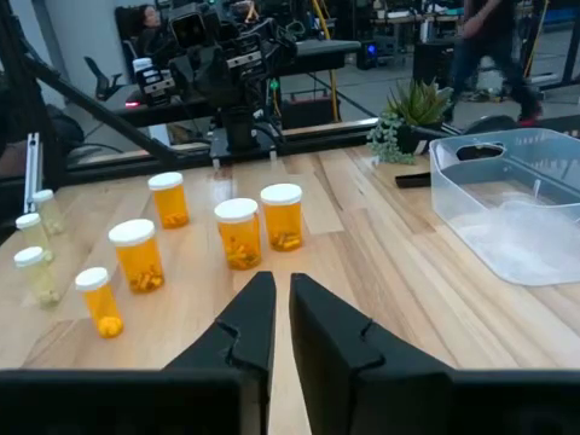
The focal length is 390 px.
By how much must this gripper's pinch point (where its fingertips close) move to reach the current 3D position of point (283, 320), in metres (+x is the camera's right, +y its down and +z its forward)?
(-0.006, 0.070, 0.230)

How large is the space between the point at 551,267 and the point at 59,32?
526.1cm

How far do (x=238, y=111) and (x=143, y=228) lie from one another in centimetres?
38.3

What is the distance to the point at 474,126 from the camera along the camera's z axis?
26.30 inches

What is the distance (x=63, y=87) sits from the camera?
0.643 metres

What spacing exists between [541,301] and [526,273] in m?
0.026

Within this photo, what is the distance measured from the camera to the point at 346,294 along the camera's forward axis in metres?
0.368

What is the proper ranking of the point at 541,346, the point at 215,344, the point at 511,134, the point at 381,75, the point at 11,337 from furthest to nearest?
the point at 381,75 > the point at 511,134 > the point at 11,337 > the point at 541,346 > the point at 215,344

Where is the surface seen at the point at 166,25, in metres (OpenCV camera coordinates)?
(-0.179, -0.276, 0.547)

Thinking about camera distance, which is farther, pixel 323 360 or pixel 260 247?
pixel 260 247

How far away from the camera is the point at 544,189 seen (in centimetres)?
50.2

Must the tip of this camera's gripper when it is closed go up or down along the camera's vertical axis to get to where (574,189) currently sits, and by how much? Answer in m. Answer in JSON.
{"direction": "up", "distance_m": 0.051}

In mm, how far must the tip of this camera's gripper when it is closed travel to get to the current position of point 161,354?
249

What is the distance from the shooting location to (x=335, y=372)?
0.233ft

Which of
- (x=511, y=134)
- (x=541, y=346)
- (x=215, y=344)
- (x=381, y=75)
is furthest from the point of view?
(x=381, y=75)

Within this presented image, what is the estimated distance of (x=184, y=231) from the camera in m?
0.504

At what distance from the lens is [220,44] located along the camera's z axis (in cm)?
54.8

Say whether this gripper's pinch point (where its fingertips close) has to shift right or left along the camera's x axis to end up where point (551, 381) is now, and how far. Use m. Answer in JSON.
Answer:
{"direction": "right", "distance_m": 0.024}

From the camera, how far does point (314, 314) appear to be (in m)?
0.082

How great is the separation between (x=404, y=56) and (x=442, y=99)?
189.22 inches

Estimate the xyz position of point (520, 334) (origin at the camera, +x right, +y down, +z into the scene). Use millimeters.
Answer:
(173, 89, 313)

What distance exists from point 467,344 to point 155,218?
0.419 meters

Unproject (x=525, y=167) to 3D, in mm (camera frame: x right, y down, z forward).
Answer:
(295, -63, 524)

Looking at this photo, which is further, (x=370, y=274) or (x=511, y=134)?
(x=511, y=134)

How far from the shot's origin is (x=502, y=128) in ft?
2.187

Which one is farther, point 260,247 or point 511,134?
point 511,134

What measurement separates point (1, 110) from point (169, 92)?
1.621ft
